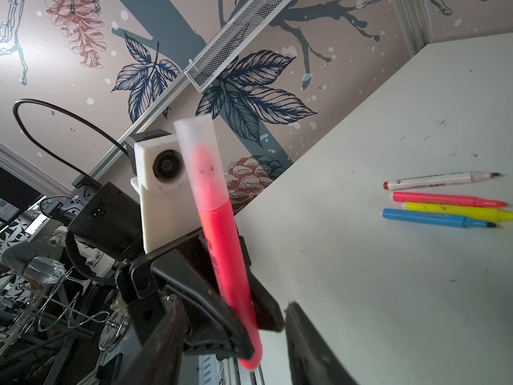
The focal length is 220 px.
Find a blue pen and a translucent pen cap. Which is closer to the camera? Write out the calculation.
Blue pen: pixel (438, 220), depth ≈ 29.4 cm
Translucent pen cap: pixel (198, 150), depth ≈ 8.3 cm
Depths: 8.3 < 29.4
Closer to the camera: translucent pen cap
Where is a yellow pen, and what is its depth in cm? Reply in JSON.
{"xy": [467, 213], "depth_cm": 27.7}
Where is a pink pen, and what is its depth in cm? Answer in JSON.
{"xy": [448, 200], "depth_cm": 30.0}
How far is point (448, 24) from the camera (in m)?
0.529
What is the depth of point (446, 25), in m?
0.534
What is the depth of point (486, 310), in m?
0.226
